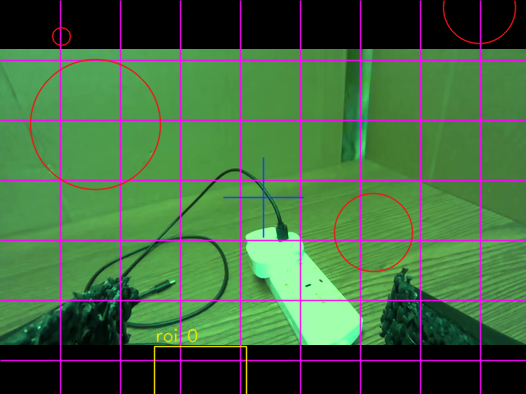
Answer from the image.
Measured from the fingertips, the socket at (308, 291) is twenty-two centimetres away.
